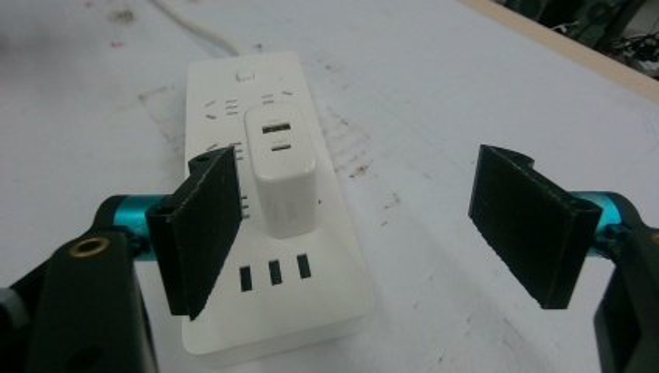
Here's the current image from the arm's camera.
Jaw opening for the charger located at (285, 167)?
2.5 cm
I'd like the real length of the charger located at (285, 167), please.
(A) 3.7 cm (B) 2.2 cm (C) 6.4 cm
(C)
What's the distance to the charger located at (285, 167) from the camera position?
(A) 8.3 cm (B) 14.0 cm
(B)
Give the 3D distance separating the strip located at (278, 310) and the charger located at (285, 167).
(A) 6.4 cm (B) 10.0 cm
(A)
